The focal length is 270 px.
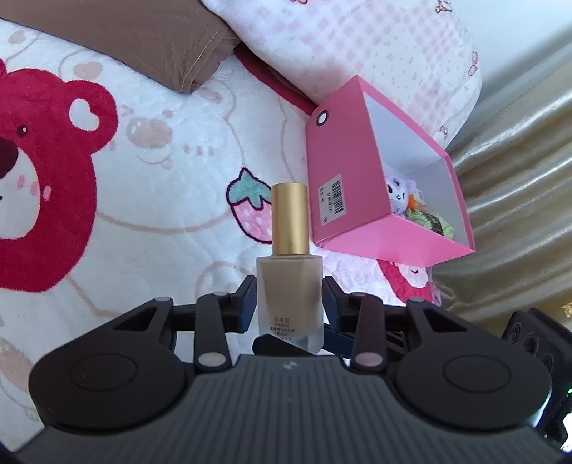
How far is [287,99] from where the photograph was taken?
1.191 ft

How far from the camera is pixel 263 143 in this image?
31.0 cm

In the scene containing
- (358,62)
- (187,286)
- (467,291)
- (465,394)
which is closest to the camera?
(465,394)

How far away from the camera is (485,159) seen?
0.630 m

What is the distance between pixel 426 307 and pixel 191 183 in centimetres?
22.0

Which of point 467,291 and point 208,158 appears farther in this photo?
point 467,291

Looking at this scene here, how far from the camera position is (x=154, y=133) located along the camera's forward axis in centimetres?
22.9

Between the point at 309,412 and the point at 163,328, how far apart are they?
0.053m

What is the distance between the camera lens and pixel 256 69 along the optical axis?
1.135ft

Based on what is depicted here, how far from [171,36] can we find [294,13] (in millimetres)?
139

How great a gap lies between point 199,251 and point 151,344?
0.164 m

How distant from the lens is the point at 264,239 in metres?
0.266

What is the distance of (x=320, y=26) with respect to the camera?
261 mm

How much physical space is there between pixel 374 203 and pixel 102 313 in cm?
24.8

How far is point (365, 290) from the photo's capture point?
324 mm

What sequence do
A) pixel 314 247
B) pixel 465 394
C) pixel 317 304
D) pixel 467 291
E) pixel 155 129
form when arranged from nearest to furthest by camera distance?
pixel 465 394
pixel 317 304
pixel 155 129
pixel 314 247
pixel 467 291

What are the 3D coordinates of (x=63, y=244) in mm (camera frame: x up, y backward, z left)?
(-19, -147, 170)

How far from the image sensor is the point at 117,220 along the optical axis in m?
0.184

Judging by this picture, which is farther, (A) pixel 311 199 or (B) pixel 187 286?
(A) pixel 311 199

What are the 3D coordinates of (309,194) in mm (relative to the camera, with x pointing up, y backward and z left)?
(31, -331, -26)

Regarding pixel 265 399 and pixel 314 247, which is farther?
pixel 314 247

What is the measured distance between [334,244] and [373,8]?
341mm

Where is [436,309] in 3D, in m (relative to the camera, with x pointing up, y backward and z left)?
(-0.033, -0.082, -0.053)
